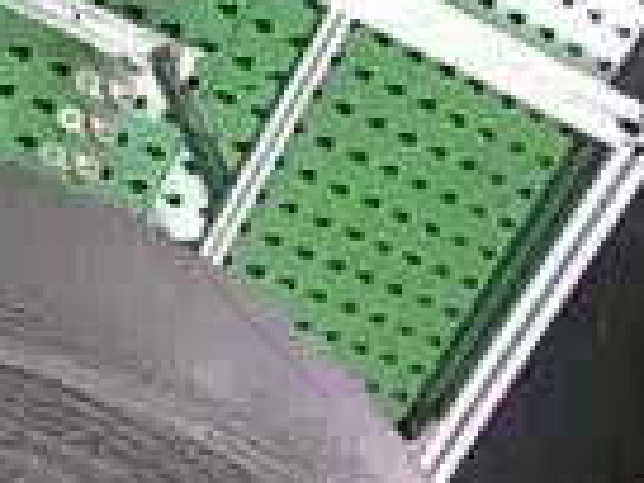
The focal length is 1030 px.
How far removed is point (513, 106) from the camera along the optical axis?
137.7cm

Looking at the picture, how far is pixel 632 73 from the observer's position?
1475 mm

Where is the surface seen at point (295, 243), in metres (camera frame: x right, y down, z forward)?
(-0.038, 0.002, 1.374)

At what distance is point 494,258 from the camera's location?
147.2 cm

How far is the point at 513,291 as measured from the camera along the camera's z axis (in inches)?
18.38

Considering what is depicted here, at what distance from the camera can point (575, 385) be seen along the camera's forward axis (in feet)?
5.662

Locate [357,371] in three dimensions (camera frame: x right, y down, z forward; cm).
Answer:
(4.7, 18.5, 149.2)

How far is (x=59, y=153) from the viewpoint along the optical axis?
1.230m

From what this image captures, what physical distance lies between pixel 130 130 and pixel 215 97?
0.372ft

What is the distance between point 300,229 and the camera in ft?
4.484

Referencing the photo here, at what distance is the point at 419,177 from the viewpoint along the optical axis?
4.536 ft

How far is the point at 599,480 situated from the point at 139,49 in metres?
1.167

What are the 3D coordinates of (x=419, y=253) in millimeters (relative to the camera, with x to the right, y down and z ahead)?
(130, 14, 1433)

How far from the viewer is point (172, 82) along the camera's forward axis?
1.108m

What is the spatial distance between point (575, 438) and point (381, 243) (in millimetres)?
607

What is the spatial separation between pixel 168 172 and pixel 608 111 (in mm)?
904
